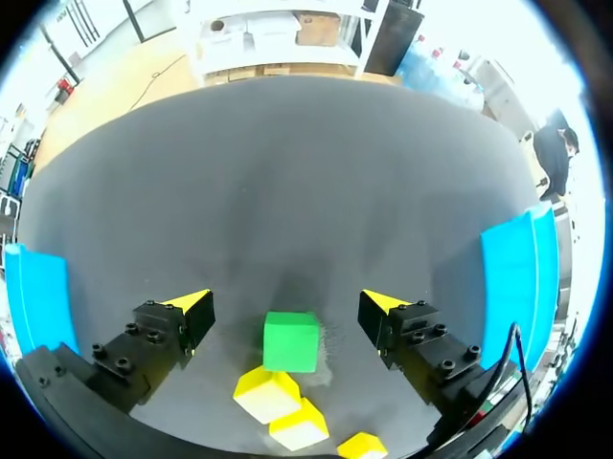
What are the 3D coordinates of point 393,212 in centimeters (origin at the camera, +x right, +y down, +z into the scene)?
(7.2, -0.8, 13.7)

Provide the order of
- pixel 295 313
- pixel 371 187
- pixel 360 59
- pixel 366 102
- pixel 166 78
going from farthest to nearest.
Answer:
1. pixel 166 78
2. pixel 360 59
3. pixel 366 102
4. pixel 371 187
5. pixel 295 313

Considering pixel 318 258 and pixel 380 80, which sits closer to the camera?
pixel 318 258

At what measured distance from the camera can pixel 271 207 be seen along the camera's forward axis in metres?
0.134

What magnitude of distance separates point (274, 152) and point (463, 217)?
179 mm

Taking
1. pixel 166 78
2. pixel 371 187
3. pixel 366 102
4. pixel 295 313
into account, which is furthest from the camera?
pixel 166 78

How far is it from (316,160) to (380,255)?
3.24 inches

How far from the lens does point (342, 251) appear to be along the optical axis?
0.425 feet

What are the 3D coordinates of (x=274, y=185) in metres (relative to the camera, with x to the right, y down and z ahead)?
(-0.014, -0.027, 0.137)

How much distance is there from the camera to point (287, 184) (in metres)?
0.138

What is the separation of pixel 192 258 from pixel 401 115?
0.737 ft

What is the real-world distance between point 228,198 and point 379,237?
0.108 m

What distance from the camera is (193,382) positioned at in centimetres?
10.1

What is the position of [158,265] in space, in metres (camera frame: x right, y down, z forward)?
(-0.099, 0.030, 0.120)

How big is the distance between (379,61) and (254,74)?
2.955ft

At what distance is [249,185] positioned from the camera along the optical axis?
13.6 cm

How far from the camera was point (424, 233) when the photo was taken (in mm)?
135

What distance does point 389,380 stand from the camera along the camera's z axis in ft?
0.354

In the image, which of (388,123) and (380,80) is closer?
(388,123)

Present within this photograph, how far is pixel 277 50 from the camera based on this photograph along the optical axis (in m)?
0.898

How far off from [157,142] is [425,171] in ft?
0.792

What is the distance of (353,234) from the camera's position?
0.132 metres
